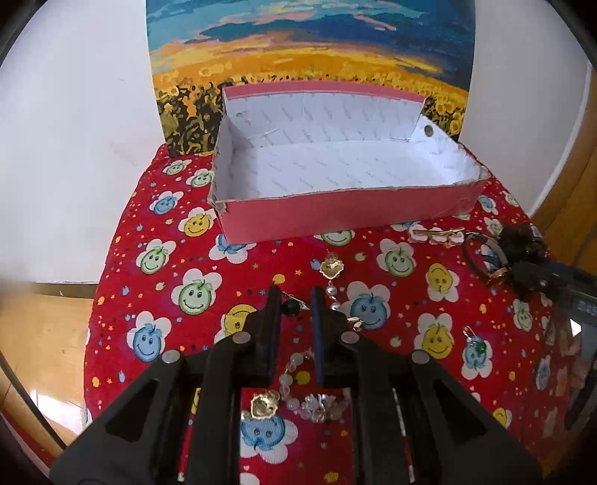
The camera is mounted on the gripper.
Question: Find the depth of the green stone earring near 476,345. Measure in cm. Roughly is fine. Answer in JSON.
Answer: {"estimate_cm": 12}

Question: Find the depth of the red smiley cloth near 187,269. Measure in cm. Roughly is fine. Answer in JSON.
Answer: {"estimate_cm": 17}

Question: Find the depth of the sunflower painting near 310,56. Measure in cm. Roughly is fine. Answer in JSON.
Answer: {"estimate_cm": 22}

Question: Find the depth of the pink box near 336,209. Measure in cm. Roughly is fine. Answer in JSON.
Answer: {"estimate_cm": 17}

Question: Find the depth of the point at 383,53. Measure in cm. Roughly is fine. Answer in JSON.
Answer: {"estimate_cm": 21}

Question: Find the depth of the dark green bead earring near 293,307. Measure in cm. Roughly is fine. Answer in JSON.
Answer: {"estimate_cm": 12}

